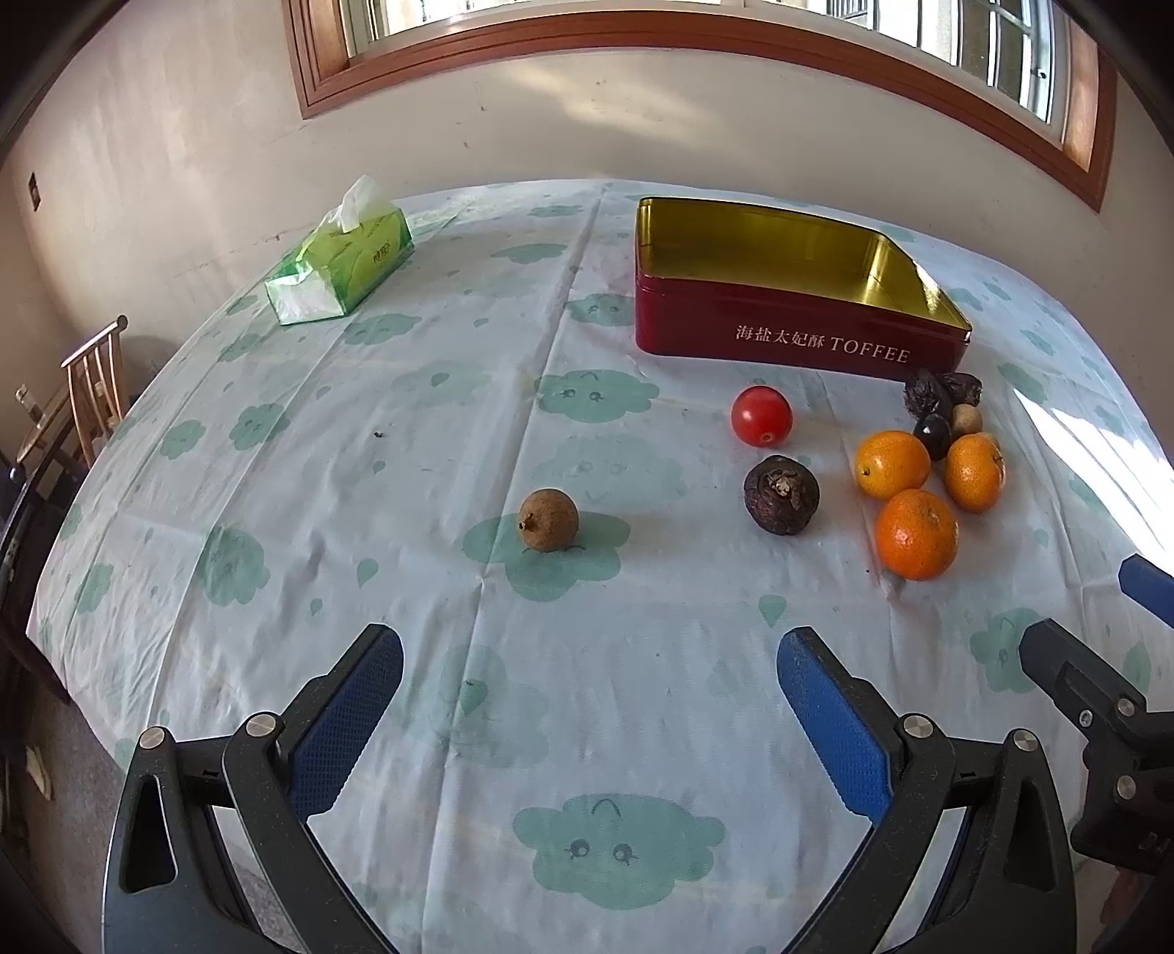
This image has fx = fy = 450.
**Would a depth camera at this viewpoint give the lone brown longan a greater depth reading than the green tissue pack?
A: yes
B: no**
B

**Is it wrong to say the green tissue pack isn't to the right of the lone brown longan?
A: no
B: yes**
A

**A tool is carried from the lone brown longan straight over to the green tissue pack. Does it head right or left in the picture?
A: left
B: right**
A

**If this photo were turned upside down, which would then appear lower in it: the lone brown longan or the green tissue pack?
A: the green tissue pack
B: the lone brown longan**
A

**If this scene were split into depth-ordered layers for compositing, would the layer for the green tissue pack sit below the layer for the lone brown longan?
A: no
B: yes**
B

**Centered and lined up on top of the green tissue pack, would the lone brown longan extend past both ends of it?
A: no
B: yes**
A

